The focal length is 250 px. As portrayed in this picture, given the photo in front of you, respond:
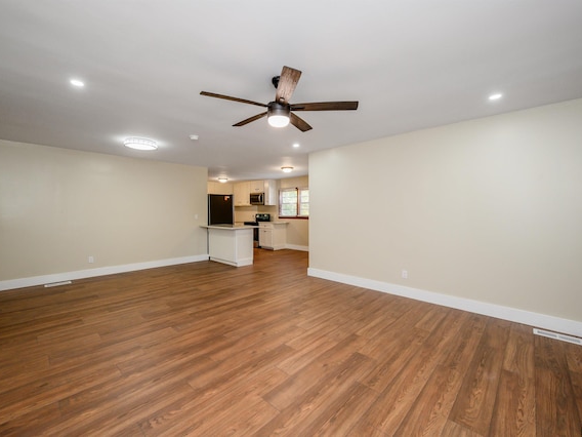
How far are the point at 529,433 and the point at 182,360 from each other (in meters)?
2.50

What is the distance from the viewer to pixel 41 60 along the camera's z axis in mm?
1929

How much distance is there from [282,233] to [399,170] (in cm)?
529

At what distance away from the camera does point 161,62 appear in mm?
2015

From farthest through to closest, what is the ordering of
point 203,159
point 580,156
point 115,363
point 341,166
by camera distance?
point 203,159 → point 341,166 → point 580,156 → point 115,363

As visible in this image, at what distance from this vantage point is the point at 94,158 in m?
4.96

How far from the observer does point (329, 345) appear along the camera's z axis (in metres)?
2.53

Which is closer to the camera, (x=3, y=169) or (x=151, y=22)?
(x=151, y=22)

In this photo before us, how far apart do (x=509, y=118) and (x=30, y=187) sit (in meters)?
7.45

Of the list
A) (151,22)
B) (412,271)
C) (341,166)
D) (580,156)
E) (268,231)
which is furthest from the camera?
(268,231)

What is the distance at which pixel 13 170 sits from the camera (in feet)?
13.5

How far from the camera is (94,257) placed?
4992 millimetres

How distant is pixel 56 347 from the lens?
237 centimetres

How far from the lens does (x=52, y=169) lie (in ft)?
14.7

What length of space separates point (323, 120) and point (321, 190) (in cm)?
187

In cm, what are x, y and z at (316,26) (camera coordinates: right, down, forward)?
(16, -127, 166)

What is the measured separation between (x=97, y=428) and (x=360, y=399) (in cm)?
170

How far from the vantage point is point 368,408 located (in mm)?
1730

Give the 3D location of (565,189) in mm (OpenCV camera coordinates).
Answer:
(3052, -327, 2935)

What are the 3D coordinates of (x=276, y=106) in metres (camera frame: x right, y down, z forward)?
(-0.14, -1.01, 2.24)

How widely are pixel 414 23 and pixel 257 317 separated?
316 cm

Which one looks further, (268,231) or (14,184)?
(268,231)

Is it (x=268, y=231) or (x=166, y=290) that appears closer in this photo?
(x=166, y=290)
